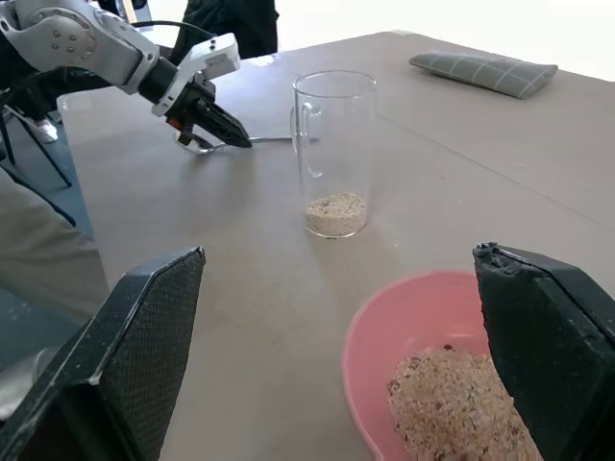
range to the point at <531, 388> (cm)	7.4
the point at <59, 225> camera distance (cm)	75.4
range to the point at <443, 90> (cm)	61.2
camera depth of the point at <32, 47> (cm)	34.3
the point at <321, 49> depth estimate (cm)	85.4
